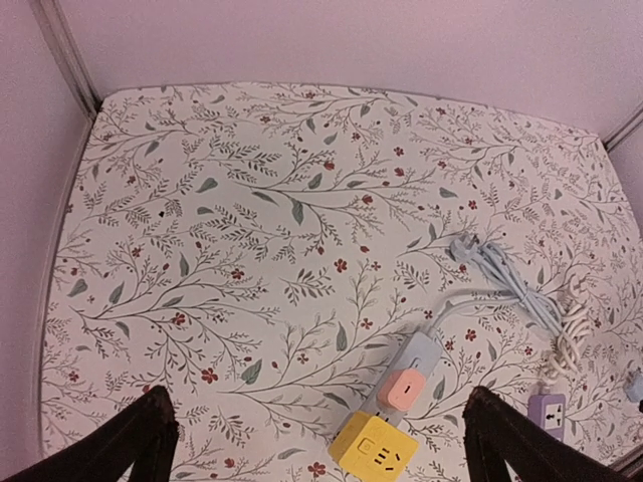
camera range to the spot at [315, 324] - 0.394 m
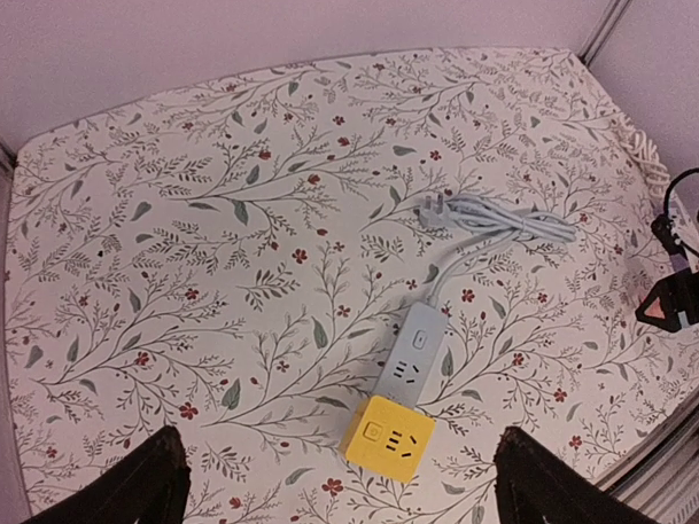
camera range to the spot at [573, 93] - 0.629 m
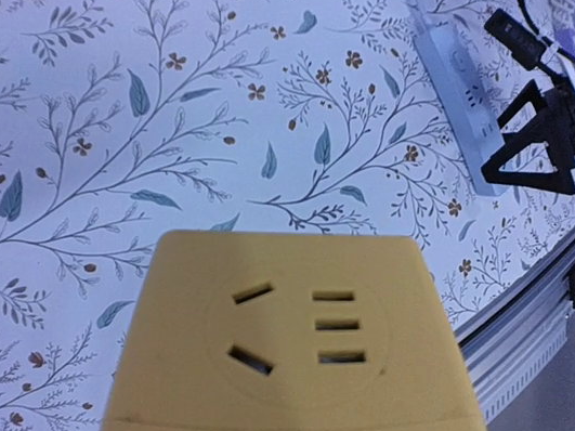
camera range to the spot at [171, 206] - 0.238 m
